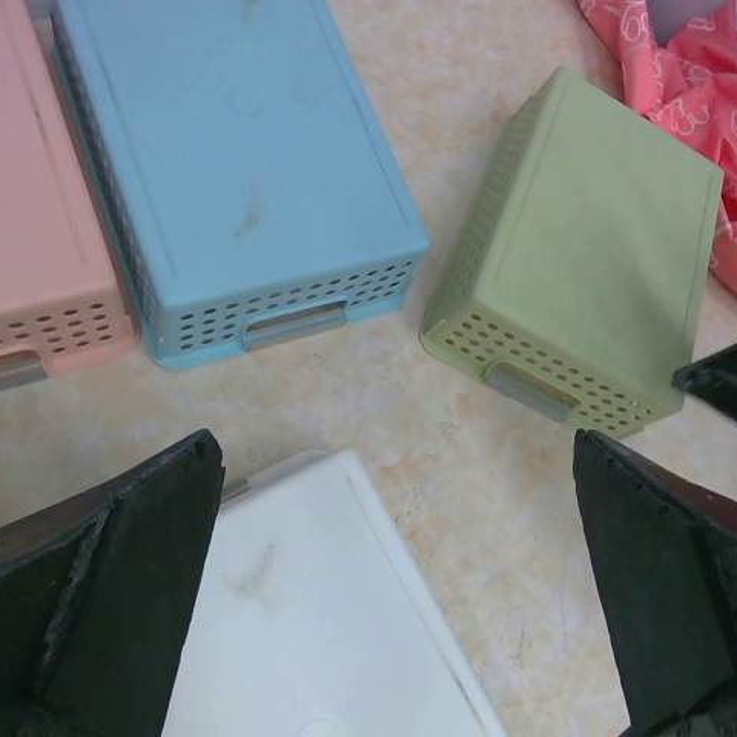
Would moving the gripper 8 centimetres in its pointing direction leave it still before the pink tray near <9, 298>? Yep.
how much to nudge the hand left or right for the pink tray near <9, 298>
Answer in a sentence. Seen from the wrist camera, the pink tray near <9, 298> is offset from the fingertips by 21.5 centimetres to the left.
